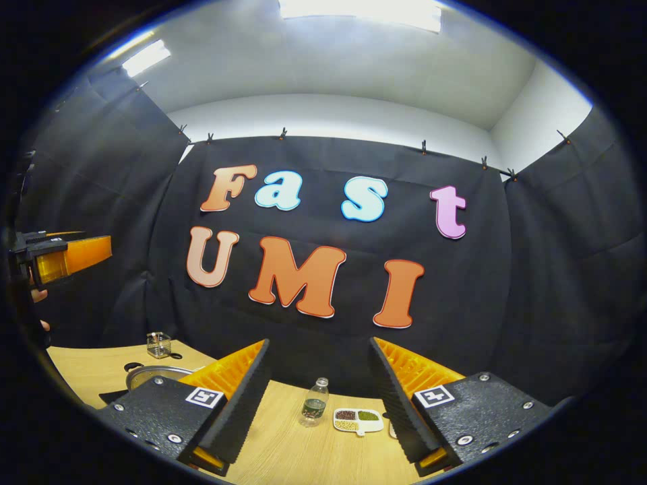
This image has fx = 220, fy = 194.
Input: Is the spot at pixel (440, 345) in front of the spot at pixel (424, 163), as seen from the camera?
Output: Yes.
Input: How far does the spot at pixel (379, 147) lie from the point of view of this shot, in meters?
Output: 0.77m.
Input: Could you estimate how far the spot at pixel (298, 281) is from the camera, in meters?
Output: 0.70m.
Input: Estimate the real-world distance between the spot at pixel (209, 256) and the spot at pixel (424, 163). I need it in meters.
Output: 0.95m.
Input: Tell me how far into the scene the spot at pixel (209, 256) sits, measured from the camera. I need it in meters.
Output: 0.77m.
